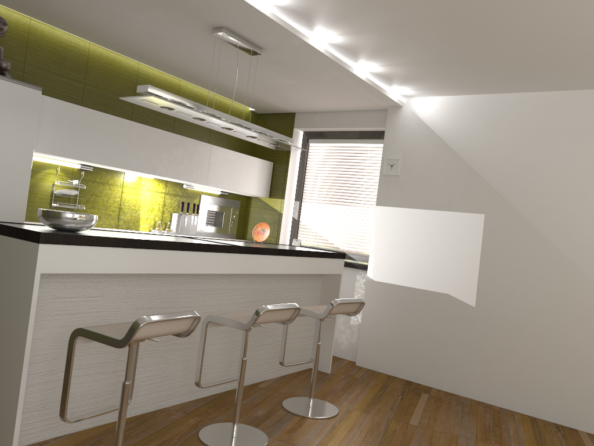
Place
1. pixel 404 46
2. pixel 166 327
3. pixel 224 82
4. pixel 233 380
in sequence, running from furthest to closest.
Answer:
pixel 224 82 → pixel 404 46 → pixel 233 380 → pixel 166 327

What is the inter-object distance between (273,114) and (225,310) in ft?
10.3

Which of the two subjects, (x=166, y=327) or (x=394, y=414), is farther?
(x=394, y=414)

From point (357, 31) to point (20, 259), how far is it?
262 centimetres

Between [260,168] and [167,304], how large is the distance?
291 cm

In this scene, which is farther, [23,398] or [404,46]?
[404,46]

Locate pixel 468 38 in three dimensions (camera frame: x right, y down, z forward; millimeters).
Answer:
(1178, -1269, 3535)

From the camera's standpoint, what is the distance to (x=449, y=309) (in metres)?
4.76

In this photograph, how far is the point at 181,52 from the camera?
437 cm

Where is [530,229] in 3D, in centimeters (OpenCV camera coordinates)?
(201, 5, 442)

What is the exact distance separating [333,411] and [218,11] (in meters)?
2.91

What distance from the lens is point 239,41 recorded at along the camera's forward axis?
3818 millimetres

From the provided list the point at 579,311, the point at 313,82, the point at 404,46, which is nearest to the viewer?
the point at 404,46

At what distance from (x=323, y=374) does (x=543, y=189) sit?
2.54 meters

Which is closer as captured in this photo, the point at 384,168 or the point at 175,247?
the point at 175,247

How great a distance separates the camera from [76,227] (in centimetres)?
281

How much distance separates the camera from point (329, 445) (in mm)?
3184

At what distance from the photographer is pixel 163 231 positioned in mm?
5146

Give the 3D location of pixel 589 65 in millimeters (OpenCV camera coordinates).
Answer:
(2131, -1145, 3753)

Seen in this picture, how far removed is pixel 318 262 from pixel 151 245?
1824 mm

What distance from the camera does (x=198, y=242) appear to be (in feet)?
11.4

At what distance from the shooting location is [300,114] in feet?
19.9

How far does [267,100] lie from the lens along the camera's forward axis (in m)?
5.68
